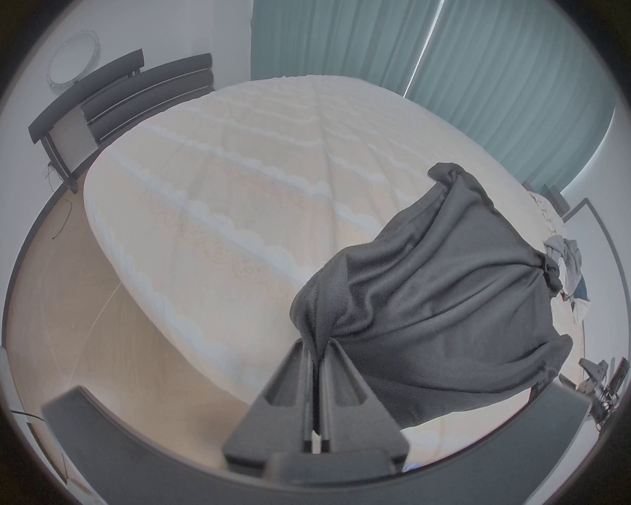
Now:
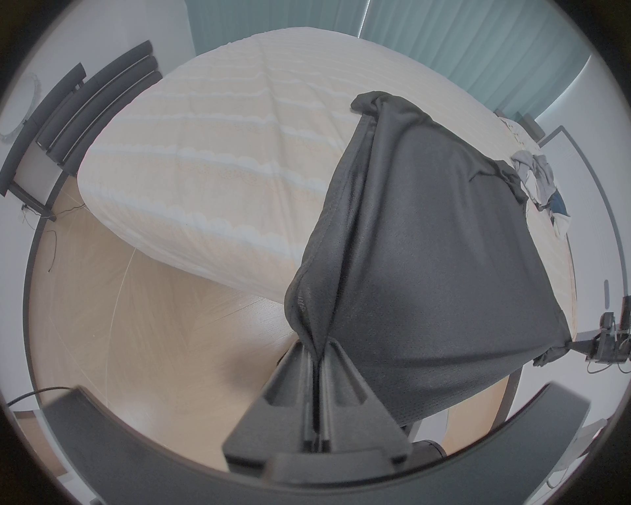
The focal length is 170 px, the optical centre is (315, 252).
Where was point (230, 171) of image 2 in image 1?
[251, 266]
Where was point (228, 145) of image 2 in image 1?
[257, 216]
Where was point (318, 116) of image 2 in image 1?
[380, 196]
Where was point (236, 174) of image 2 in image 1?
[259, 274]
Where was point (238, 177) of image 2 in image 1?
[262, 280]
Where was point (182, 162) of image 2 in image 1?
[187, 223]
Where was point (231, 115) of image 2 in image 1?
[270, 166]
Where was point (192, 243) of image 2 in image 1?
[181, 352]
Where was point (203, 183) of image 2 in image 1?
[208, 273]
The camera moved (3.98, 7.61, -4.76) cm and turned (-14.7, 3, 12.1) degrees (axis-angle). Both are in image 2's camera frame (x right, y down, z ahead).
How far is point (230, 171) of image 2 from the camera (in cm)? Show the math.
Match in image 1: (251, 266)
Lens distortion: too large to triangulate
Estimated depth ≈ 15.9 cm
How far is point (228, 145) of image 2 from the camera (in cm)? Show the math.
Match in image 1: (257, 216)
Lens distortion: too large to triangulate
Estimated depth ≈ 16.8 cm
